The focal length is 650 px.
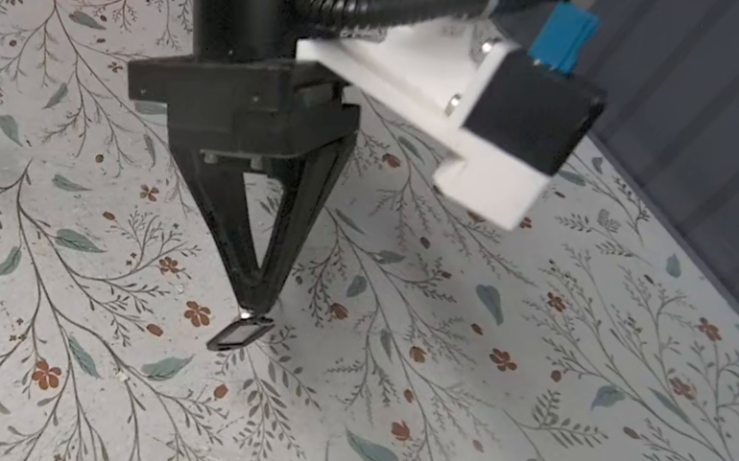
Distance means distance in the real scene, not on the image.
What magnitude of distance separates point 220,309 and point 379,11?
0.218m

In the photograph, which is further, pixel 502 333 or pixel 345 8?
pixel 502 333

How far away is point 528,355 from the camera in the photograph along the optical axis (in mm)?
468

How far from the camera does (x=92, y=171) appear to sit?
15.67 inches

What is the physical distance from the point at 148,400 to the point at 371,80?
193mm

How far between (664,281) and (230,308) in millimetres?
361

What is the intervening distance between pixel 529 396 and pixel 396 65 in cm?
27.8

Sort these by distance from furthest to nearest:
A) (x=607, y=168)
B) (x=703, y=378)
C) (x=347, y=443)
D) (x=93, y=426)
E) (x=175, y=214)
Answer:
1. (x=607, y=168)
2. (x=703, y=378)
3. (x=175, y=214)
4. (x=347, y=443)
5. (x=93, y=426)

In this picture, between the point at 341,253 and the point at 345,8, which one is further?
the point at 341,253

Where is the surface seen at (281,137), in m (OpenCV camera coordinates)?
(-0.030, -0.029, 0.215)

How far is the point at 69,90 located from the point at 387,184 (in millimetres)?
249

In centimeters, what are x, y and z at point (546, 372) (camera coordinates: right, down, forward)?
(10.4, 8.6, 46.5)

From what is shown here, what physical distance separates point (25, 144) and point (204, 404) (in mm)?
206

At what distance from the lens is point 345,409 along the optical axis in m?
0.372

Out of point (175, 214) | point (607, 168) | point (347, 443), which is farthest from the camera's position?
point (607, 168)

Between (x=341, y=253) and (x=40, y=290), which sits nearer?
(x=40, y=290)

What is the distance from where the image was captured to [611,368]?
494 millimetres

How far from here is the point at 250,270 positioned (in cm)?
28.0

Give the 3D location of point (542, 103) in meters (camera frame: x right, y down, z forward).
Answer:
(0.047, -0.035, 0.217)

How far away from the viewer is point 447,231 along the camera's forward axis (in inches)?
20.33

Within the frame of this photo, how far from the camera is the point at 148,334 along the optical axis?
0.341m

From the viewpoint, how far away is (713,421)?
19.82 inches

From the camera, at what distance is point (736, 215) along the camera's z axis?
0.654m
